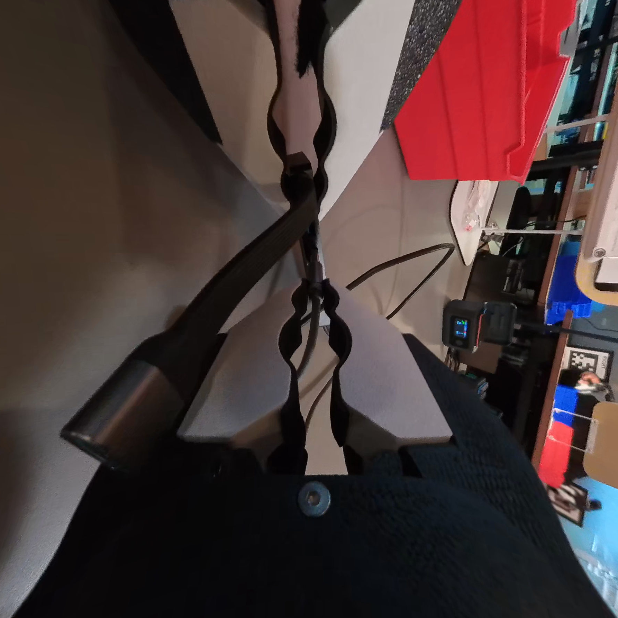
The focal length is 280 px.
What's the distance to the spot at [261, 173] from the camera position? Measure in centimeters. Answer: ~12 cm
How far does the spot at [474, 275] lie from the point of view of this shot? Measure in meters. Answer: ~0.60 m
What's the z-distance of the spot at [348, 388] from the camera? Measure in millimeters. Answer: ~76 mm
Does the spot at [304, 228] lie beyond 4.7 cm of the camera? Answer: Yep
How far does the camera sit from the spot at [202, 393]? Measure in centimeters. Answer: ~8 cm
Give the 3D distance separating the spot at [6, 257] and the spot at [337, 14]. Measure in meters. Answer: ~0.14 m
